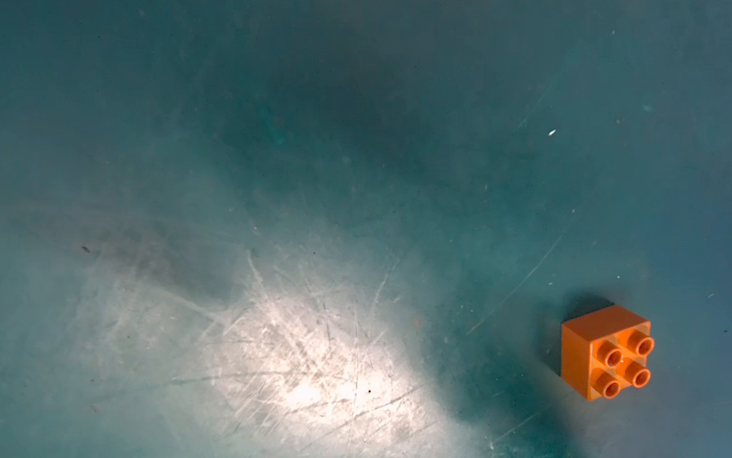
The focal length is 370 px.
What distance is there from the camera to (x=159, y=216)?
12.5 cm

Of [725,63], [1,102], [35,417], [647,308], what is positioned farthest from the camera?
[647,308]

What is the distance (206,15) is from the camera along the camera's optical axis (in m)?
0.115

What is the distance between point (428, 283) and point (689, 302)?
0.148m

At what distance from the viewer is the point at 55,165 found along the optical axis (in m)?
0.116

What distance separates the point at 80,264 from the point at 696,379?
0.304 metres

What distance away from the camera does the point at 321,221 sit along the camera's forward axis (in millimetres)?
137

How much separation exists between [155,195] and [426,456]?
0.523 feet

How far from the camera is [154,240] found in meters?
0.127

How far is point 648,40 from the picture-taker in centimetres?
14.5

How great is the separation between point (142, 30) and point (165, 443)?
5.40 inches

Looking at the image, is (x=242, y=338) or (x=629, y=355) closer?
(x=242, y=338)

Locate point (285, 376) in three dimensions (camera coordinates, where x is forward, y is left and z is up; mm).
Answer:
(149, 32, -57)

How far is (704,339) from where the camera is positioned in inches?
7.71

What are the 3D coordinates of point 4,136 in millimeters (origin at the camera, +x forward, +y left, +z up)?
(112, 102, 24)

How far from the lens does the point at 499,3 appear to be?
13.1cm

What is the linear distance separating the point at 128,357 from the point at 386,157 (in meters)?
0.114

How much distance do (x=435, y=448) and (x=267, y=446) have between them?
81mm

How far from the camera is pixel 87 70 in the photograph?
0.113 m

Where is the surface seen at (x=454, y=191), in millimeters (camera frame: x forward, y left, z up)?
(144, -34, 13)

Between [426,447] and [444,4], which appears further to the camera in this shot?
[426,447]

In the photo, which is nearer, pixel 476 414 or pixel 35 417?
pixel 35 417

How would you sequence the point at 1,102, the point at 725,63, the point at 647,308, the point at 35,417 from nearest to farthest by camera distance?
the point at 1,102 → the point at 35,417 → the point at 725,63 → the point at 647,308
